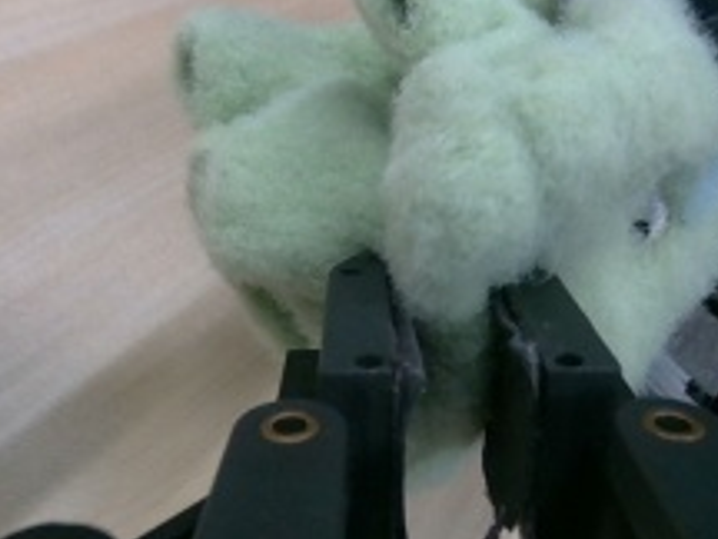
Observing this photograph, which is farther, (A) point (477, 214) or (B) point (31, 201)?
(B) point (31, 201)

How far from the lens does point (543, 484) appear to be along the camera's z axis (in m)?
0.073

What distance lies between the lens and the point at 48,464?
0.148 metres

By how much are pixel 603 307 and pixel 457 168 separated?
0.035 m

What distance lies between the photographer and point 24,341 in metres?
0.158

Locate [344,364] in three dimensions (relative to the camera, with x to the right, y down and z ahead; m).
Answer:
(-0.001, 0.010, 0.074)

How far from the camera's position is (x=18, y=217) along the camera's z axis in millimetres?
170

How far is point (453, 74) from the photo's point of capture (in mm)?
83

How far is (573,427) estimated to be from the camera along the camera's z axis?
7.1 centimetres

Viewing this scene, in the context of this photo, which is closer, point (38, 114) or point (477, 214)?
point (477, 214)

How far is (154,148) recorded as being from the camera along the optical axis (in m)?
0.200

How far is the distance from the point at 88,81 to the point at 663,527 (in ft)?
0.619

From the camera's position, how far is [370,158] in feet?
0.325

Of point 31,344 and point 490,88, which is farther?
point 31,344

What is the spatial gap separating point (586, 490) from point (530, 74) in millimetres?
47

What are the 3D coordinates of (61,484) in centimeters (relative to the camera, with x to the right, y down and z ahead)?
(-6.0, 4.3, 14.8)

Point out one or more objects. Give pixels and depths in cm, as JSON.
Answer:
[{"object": "toy", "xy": [473, 144], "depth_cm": 7.9}]
